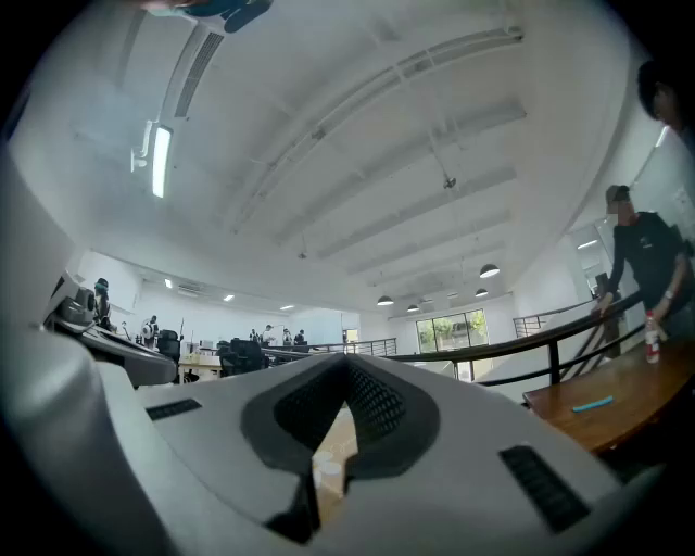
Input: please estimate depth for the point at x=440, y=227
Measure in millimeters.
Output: 3810 millimeters
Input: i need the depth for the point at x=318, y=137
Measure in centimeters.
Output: 169.7 centimeters
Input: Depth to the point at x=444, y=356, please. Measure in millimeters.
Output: 911 millimeters
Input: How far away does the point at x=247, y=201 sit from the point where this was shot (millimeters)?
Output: 2613 millimeters
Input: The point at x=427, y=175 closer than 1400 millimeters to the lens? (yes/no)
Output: no
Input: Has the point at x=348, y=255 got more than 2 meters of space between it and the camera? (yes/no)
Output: yes
